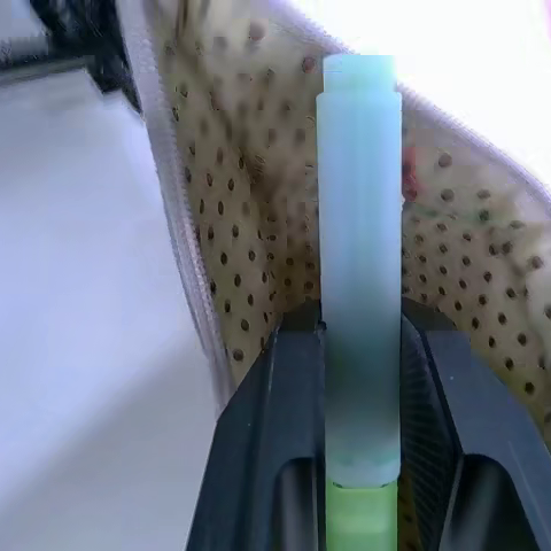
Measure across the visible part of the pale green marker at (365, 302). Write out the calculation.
True size ~ 1.5 cm
Opposite edges: (321, 303), (400, 302)
Size in pixels = sqrt((400 - 321)**2 + (303 - 302)**2) = 79 px
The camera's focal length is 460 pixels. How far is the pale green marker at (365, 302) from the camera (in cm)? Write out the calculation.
Distance = focal length * true size / size in pixels = 460 * 1.5 / 79 = 8.7 cm
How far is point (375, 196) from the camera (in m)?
0.08
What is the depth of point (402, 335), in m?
0.09
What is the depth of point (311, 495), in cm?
6.0
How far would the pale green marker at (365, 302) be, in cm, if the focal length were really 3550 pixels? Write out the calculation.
Distance = focal length * true size / size in pixels = 3550 * 1.5 / 79 = 67.4 cm
